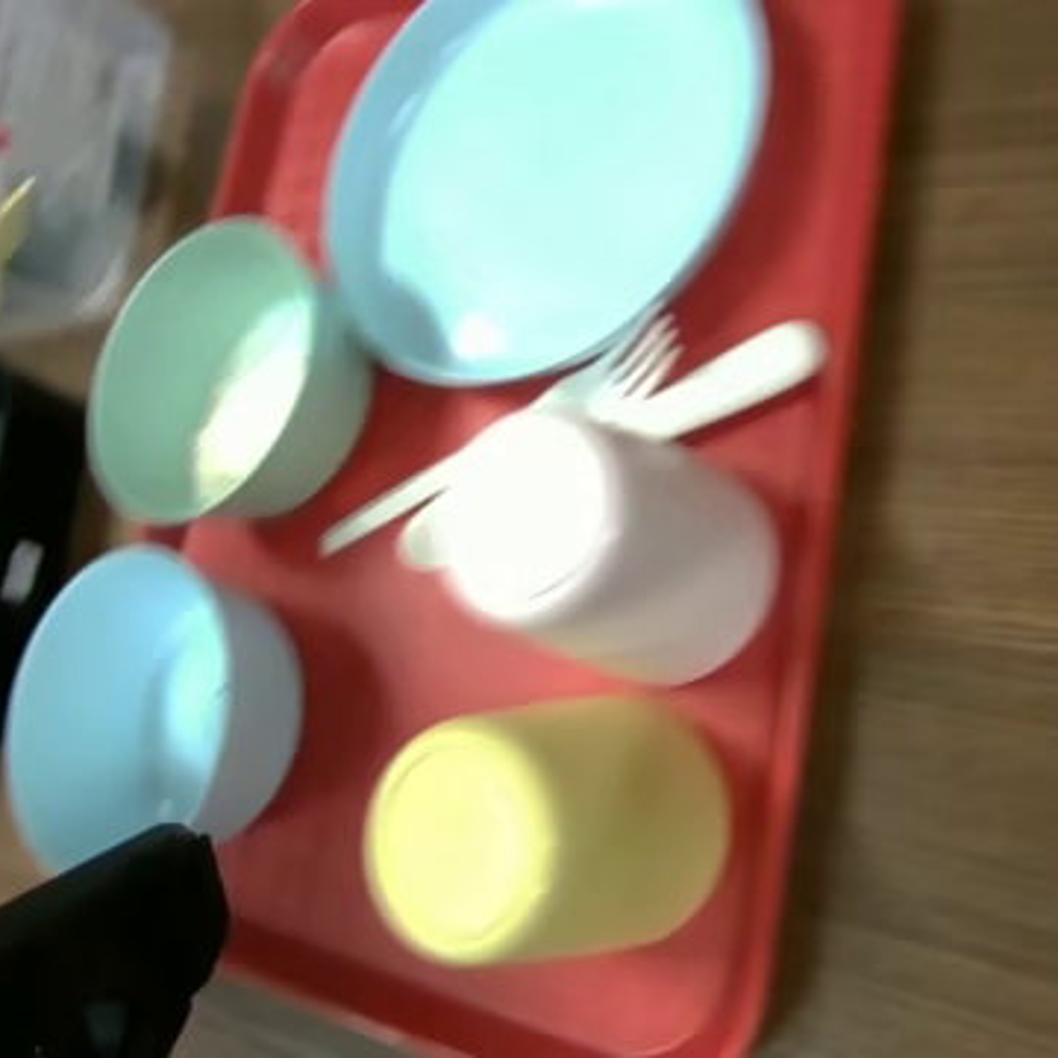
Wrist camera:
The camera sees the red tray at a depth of 34.4 cm.
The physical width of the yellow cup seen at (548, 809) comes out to 5.8 cm.
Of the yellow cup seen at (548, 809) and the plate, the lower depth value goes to the yellow cup.
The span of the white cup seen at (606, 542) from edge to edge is 5.8 cm.
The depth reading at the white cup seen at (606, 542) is 22.4 cm.
